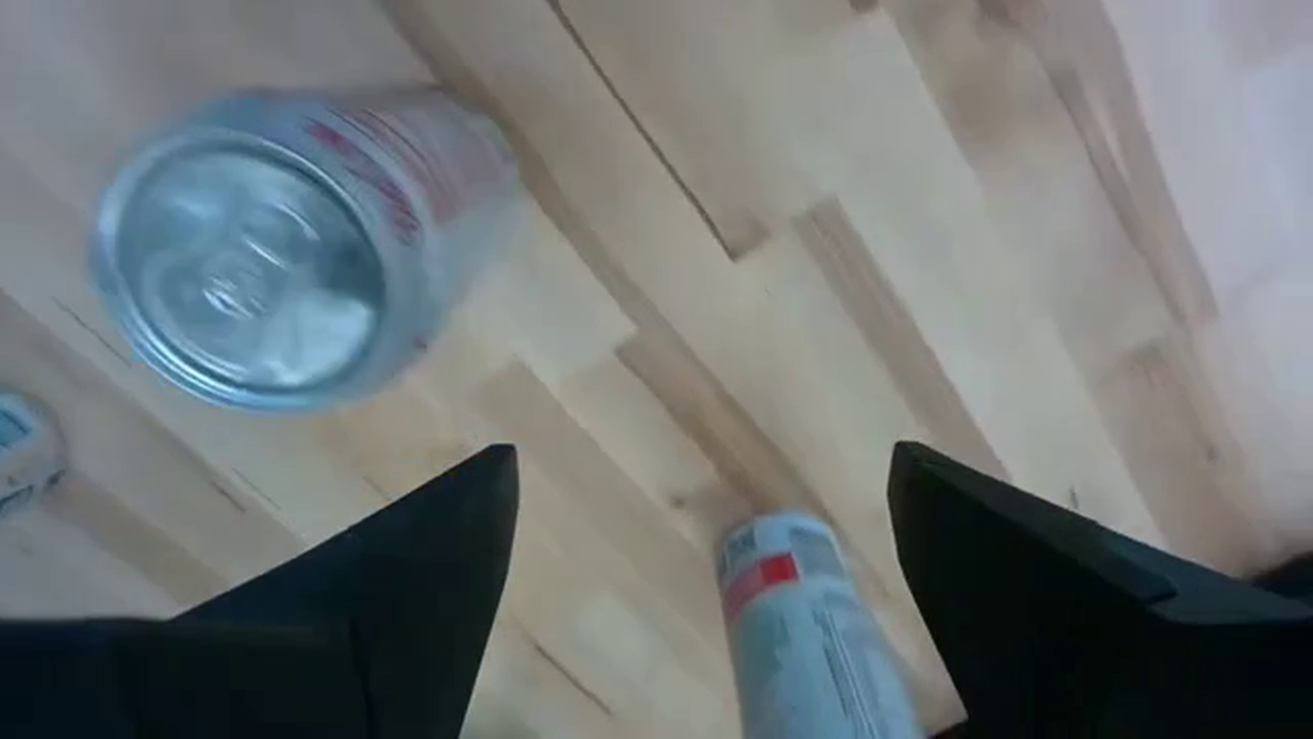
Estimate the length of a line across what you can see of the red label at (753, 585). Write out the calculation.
Real size: about 3.5 cm
Edge pixels: (722, 604), (794, 561)
Apparent size = sqrt((794 - 722)^2 + (604 - 561)^2) = 84 px
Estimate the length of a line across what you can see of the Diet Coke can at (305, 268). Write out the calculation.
Real size: about 6.2 cm
Edge pixels: (301, 96), (309, 410)
Apparent size = sqrt((309 - 301)^2 + (410 - 96)^2) = 314 px
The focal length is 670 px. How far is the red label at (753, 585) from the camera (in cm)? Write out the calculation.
Distance from the camera = focal length * real size / apparent size = 670 * 3.5 / 84 = 27.9 cm
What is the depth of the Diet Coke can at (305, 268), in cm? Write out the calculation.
Distance from the camera = focal length * real size / apparent size = 670 * 6.2 / 314 = 13.2 cm
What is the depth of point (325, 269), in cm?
12.4
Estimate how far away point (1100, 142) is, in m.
0.237
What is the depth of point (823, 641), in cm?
22.3
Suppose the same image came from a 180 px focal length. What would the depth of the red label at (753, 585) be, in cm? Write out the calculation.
Distance from the camera = focal length * real size / apparent size = 180 * 3.5 / 84 = 7.5 cm
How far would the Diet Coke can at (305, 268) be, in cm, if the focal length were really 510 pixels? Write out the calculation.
Distance from the camera = focal length * real size / apparent size = 510 * 6.2 / 314 = 10.1 cm
